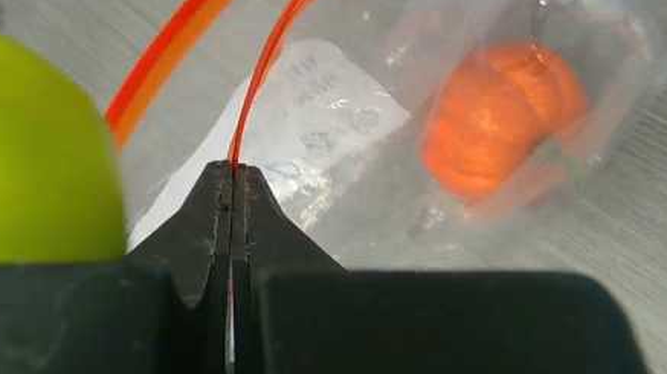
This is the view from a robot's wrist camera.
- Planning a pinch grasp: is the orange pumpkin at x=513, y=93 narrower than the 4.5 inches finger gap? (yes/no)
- yes
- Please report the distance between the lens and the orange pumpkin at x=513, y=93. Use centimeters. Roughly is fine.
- 29 centimeters
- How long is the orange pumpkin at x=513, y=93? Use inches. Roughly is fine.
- 3 inches
